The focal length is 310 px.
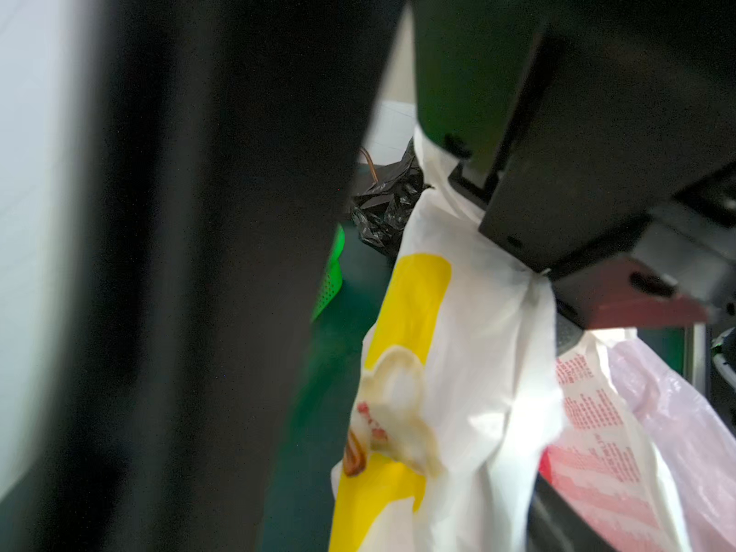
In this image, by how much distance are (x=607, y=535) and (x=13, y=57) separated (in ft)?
2.207

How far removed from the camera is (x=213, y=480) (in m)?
0.070

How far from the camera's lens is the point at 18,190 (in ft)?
1.347

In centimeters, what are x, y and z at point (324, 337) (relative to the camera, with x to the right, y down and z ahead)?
(-6.2, 8.3, 45.4)

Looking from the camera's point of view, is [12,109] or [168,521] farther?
[12,109]

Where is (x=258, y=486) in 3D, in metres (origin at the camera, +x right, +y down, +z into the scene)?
(-0.027, 0.049, 0.080)

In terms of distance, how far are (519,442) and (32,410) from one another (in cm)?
68.0

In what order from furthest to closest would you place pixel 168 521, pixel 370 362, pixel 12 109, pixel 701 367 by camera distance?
pixel 12 109, pixel 701 367, pixel 370 362, pixel 168 521

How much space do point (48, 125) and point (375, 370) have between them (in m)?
0.575

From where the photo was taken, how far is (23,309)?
0.441 m

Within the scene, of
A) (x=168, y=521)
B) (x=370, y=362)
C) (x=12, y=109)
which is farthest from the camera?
(x=12, y=109)

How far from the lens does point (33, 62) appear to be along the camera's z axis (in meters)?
0.390

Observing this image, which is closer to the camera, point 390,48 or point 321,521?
point 390,48

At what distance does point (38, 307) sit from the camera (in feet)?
1.490

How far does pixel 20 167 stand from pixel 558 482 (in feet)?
2.065

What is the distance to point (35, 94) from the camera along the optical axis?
400 mm

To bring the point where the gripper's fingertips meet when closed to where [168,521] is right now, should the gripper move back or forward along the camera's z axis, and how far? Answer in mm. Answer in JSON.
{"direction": "back", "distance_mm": 47}

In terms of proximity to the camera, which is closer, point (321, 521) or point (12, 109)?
point (321, 521)

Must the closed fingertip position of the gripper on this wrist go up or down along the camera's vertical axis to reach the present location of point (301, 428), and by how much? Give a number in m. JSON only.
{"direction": "down", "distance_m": 0.127}

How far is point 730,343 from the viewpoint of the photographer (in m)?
0.270

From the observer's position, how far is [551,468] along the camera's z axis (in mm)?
137

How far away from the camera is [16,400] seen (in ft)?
1.500

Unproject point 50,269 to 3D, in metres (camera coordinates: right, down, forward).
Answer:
(-0.453, -0.009, 0.457)

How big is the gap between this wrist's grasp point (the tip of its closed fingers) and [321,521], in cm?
29.9

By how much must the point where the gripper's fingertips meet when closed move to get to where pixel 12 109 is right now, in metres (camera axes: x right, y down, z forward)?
(-0.438, -0.239, 0.291)

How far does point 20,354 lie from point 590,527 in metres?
0.657

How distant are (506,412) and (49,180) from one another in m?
0.607
